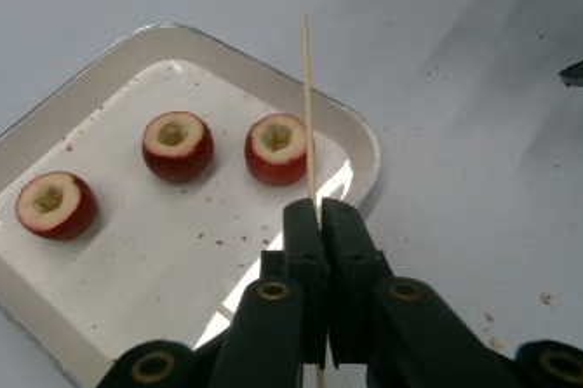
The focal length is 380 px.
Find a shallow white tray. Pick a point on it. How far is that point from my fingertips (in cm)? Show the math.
Where the fingertips would meet: at (310, 234), depth ≈ 11.4 cm
Shallow white tray: at (122, 287), depth ≈ 15.5 cm
Ahead = object depth − fingertip depth = 15.5 − 11.4 = 4.1 cm
Right of the fingertips ≈ -7.4 cm
Down from the fingertips ≈ 2.5 cm
Distance = √(ahead² + right² + down²) = √(4.1² + (-7.4)² + 2.5²) = 8.8 cm
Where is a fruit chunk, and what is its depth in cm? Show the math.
Location: (56, 207)
Opposite edges: (31, 180), (83, 232)
Size in the image = √((83 − 31)² + (232 − 180)²) = 74 px
Actual size ≈ 3.0 cm
Depth = focal length × actual size ÷ size in the image = 380 × 3.0 ÷ 74 = 15.4 cm
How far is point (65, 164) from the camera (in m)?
0.183
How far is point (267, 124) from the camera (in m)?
0.163
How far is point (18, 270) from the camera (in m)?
0.161
